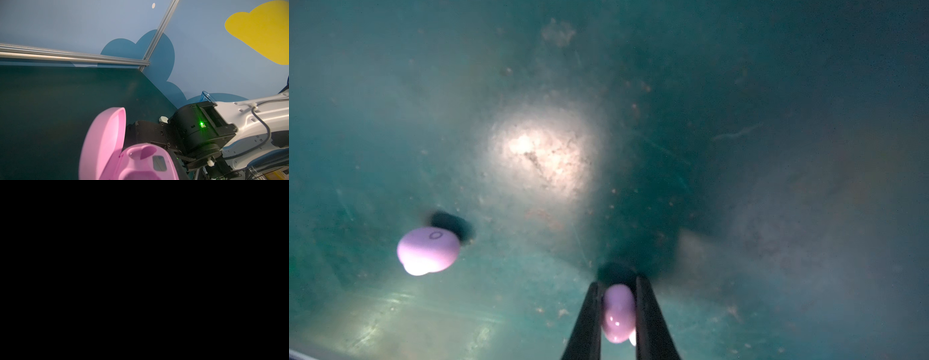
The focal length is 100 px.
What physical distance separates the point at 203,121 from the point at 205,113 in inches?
0.69

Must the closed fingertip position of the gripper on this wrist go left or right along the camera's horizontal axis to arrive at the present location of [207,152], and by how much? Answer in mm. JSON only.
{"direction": "right", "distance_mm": 94}

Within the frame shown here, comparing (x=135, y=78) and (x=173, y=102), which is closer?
(x=135, y=78)

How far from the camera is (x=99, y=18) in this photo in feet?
1.501

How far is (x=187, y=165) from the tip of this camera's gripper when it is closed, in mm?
110

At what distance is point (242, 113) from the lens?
18.1 cm

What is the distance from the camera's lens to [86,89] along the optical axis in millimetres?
459

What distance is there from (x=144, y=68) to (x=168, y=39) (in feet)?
0.933

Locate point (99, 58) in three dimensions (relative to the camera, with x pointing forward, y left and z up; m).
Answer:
(0.536, 0.224, 0.205)

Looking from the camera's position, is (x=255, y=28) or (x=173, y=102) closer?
(x=255, y=28)

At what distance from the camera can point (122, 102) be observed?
20.25 inches

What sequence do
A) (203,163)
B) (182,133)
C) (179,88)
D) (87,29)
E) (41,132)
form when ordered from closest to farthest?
1. (203,163)
2. (182,133)
3. (41,132)
4. (87,29)
5. (179,88)

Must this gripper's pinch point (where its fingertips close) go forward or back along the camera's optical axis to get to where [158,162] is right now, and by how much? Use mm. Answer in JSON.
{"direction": "back", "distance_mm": 23}

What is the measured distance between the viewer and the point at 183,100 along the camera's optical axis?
0.777m

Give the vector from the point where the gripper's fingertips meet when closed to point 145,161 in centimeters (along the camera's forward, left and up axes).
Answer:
(-2.1, -0.3, 0.9)

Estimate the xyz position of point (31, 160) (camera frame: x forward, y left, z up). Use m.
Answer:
(0.238, 0.262, -0.131)

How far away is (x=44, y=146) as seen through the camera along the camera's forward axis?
26.5cm

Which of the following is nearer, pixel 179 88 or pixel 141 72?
pixel 179 88

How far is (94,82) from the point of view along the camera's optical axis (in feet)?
1.690

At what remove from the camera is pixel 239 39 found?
0.536 metres

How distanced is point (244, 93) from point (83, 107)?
825mm

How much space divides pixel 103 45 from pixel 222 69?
2.298 feet

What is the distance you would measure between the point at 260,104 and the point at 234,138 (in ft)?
0.371

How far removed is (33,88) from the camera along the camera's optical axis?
34.9cm

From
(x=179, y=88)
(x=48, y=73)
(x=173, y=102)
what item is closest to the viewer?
(x=48, y=73)

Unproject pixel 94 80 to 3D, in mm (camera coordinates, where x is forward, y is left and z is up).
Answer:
(524, 245, 97)

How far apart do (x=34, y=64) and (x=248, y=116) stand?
0.678 m
